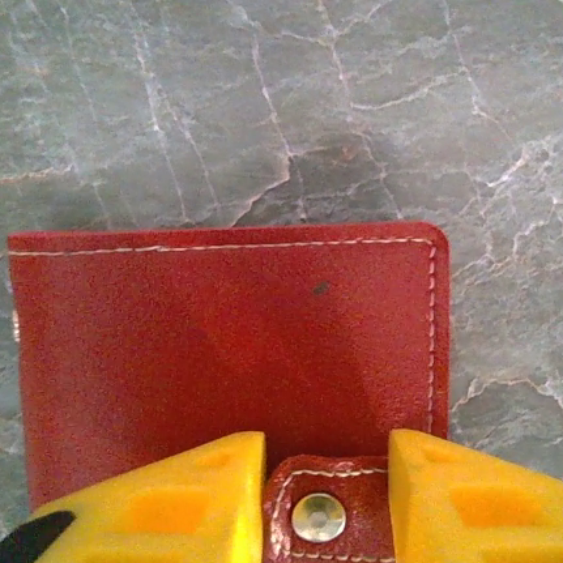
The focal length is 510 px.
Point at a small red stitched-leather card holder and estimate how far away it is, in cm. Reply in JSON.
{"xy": [169, 341], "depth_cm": 9.4}
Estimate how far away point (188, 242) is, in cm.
9.1
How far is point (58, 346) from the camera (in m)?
0.09
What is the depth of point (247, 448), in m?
0.08
